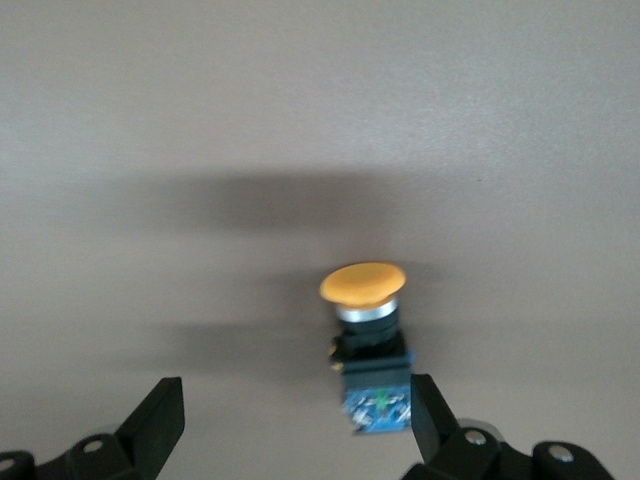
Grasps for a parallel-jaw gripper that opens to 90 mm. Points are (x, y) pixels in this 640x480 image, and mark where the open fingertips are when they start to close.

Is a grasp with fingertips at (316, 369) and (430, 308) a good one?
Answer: Yes

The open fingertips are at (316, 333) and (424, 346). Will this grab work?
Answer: Yes

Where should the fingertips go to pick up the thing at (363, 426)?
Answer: [[310, 344], [428, 338]]

